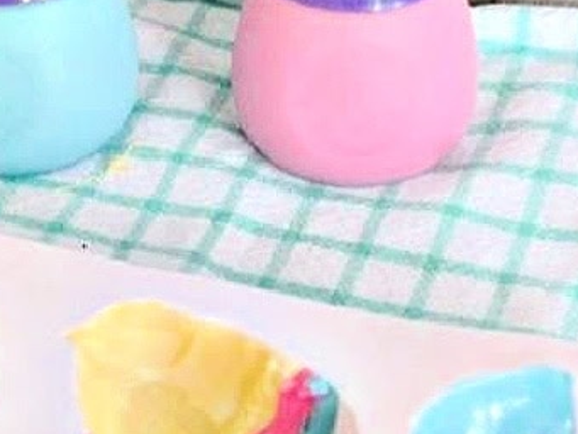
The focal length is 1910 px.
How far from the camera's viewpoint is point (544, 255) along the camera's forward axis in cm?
56

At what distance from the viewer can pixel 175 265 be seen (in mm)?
559

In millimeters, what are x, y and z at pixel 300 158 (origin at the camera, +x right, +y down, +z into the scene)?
(4, -18, 588)

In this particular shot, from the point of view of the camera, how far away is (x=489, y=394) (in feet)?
1.53

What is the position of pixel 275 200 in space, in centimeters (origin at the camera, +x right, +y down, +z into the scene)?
(0, 0, 59)

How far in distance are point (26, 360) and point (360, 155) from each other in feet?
0.49

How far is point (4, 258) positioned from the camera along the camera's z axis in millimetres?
499

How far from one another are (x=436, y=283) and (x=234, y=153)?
0.29 ft

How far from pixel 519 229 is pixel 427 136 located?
4 centimetres

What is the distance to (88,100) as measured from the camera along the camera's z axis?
0.58m

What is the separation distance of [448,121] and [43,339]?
164 millimetres

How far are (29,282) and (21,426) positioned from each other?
0.05 metres

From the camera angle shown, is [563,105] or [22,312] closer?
[22,312]

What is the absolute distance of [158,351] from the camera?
49cm

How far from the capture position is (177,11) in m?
0.67

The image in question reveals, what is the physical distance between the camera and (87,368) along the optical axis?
48 centimetres

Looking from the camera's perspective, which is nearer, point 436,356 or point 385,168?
point 436,356

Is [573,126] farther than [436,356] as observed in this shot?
Yes

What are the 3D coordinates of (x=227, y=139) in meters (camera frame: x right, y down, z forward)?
(-0.02, -0.02, 0.61)

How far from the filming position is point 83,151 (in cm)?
60

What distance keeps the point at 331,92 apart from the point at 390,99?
18 mm
